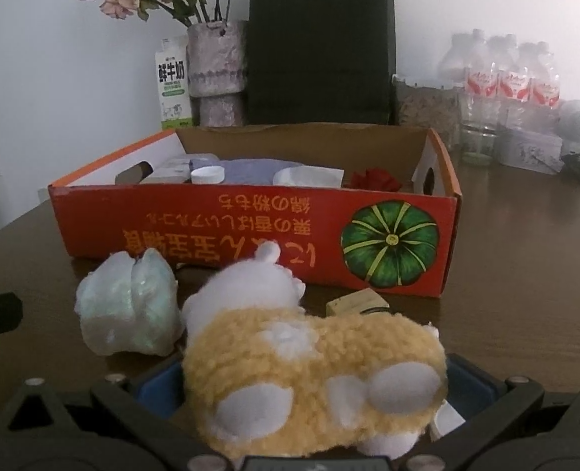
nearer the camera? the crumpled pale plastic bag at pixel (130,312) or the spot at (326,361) The spot at (326,361)
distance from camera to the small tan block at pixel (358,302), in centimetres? 21 cm
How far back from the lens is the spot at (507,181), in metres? 0.45 m
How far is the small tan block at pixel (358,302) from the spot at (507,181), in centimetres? 37 cm
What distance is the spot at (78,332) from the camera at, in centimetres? 22 cm
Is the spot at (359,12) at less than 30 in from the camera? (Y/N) Y
